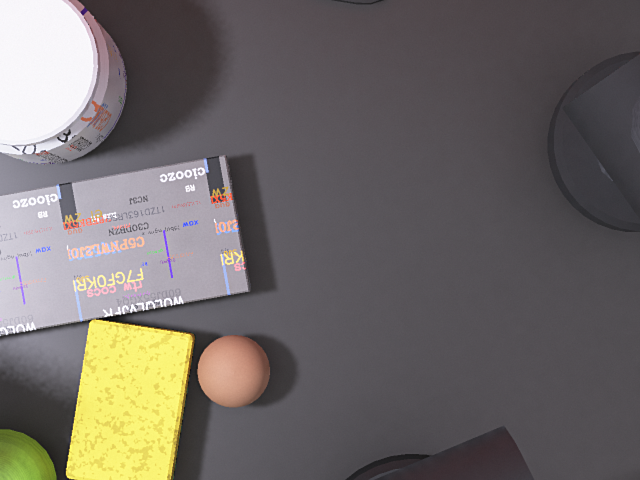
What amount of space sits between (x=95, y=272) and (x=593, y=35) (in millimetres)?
308

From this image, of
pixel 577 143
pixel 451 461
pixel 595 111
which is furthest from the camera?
pixel 577 143

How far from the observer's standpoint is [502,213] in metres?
0.997

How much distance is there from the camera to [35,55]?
0.889 metres

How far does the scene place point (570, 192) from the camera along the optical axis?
966mm

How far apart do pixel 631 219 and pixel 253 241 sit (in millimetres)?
209

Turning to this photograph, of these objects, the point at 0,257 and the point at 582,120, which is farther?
the point at 0,257

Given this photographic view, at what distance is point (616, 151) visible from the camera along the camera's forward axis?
34.55 inches

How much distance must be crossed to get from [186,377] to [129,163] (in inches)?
4.97

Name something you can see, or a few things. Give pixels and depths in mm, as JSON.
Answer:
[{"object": "ball", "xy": [233, 371], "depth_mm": 955}]

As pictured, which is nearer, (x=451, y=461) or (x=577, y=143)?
(x=451, y=461)

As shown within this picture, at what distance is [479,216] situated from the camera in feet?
3.270

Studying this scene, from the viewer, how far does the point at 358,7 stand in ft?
3.278

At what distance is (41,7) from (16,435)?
23.4 cm

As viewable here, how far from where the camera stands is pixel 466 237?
3.270 ft

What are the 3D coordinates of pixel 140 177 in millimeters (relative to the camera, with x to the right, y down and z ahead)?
(-98, -34, 971)

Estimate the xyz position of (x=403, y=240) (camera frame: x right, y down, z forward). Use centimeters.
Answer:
(4.7, 0.0, 99.7)

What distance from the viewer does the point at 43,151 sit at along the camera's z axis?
0.908 metres
